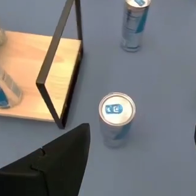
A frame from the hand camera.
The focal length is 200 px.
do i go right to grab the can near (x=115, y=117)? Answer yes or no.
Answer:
no
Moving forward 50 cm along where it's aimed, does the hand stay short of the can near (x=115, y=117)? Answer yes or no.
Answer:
no
